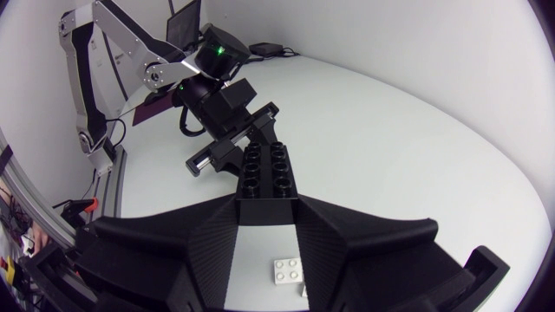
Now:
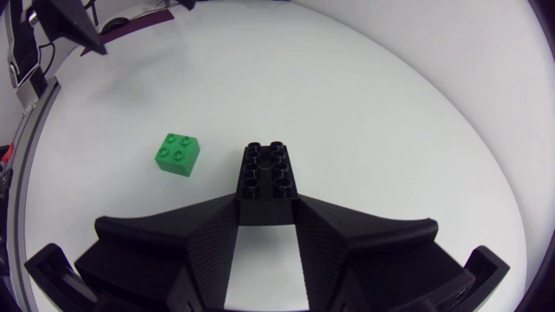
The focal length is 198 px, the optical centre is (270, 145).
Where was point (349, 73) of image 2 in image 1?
[357, 118]
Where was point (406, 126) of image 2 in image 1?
[402, 148]
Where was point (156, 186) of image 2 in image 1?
hidden
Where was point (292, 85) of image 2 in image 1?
[319, 139]
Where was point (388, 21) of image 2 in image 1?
[382, 58]
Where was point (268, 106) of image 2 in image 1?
[306, 157]
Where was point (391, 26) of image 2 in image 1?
[385, 62]
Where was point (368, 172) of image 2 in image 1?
[374, 185]
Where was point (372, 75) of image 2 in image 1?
[374, 115]
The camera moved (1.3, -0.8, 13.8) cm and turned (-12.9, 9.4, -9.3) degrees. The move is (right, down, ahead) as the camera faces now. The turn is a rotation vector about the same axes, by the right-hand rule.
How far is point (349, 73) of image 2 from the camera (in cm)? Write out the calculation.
Match in image 1: (357, 118)
Lens distortion: too large to triangulate
Estimated depth ~ 31.6 cm
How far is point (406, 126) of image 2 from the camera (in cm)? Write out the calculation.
Match in image 1: (402, 148)
Lens distortion: too large to triangulate
Estimated depth ~ 24.4 cm
